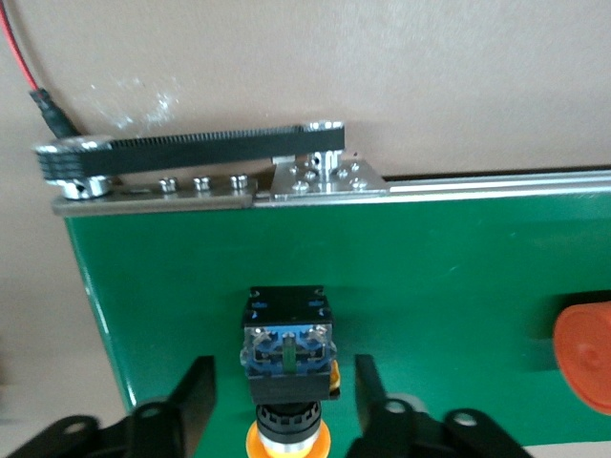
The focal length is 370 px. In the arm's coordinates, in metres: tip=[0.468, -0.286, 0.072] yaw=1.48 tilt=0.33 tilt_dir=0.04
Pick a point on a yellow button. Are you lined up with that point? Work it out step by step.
Yellow button: pixel (287, 358)
Spot straight below the gripper: (285, 372)
Error right in the picture ≈ 0.002 m
Error up in the picture ≈ 0.022 m
Picture right, in the arm's axes = (cos(yaw), sin(yaw)) = (cos(1.48), sin(1.48)) = (0.091, 0.996)
Picture up, in the arm's axes = (-sin(yaw), cos(yaw)) = (-0.996, 0.091)
Move = error right * picture right + error up * picture up = 0.002 * (0.091, 0.996) + 0.022 * (-0.996, 0.091) = (-0.022, 0.004) m
Goal = tip + move = (0.468, -0.286) + (-0.022, 0.004) = (0.446, -0.282) m
Length of the move = sqrt((-0.022)^2 + 0.004^2) = 0.022 m
Lined up (within 0.02 m)? 0.022 >= 0.02, so no
